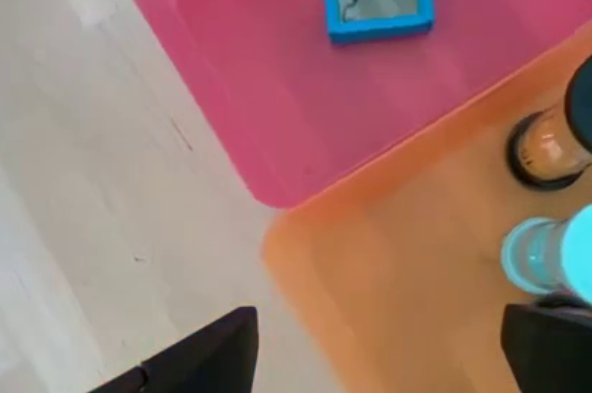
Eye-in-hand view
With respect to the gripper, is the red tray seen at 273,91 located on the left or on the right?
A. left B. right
A

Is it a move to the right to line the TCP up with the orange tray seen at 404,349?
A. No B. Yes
B

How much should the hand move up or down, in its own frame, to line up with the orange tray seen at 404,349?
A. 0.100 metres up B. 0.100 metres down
B

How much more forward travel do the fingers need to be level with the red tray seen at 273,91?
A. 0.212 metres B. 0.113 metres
A

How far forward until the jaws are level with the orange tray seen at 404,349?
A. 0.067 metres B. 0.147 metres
B

